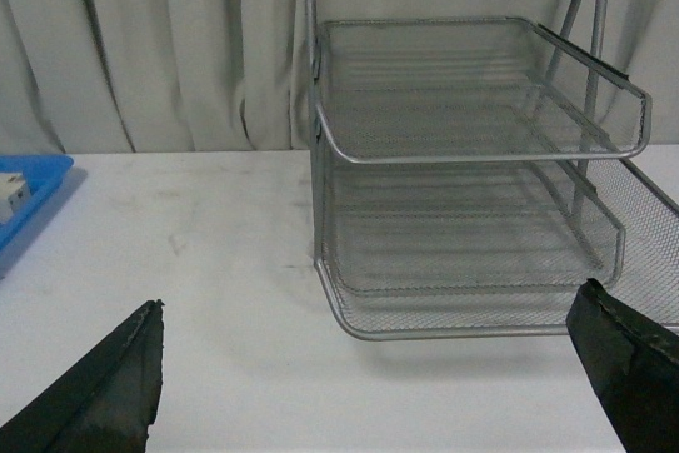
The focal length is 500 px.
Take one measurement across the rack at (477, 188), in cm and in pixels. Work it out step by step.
True span ≈ 23.3 cm
Opposite edges: (312, 157), (644, 147)
Apparent span = √((644 − 312)² + (157 − 147)²) = 332 px
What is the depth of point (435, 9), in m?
0.61
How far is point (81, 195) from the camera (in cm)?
64.6
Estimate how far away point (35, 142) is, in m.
0.73
